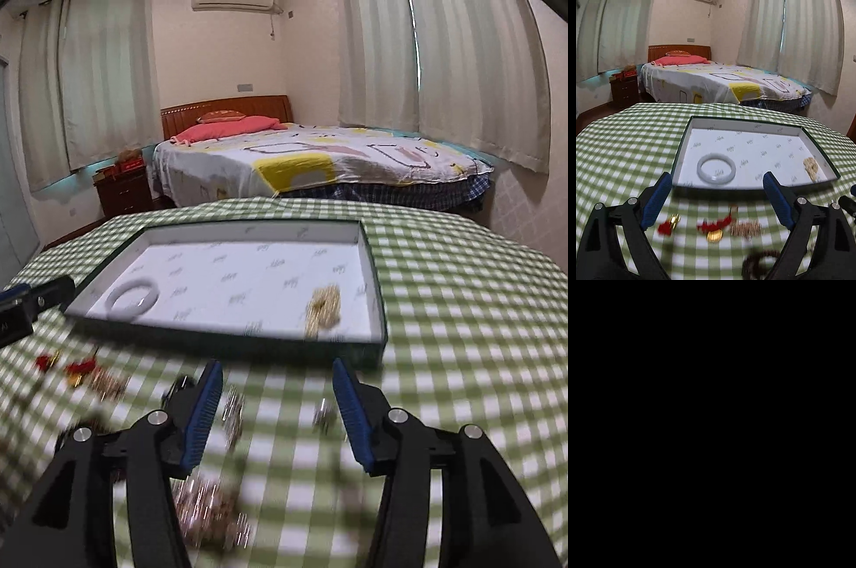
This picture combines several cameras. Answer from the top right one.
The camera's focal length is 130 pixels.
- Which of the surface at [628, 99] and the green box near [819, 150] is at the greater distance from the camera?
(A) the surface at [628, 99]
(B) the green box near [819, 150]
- A
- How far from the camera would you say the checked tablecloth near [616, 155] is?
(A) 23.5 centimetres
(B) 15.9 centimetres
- A
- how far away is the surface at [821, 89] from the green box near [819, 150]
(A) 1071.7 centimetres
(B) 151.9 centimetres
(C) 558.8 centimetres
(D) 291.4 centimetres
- B
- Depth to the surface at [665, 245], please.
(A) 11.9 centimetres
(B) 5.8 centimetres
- A
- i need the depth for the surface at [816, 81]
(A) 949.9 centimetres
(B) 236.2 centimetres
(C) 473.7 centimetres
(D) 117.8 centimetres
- D
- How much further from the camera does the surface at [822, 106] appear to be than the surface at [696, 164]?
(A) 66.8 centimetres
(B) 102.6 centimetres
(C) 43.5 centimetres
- B
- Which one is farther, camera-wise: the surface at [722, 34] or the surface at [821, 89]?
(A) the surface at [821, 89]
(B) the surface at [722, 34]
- B
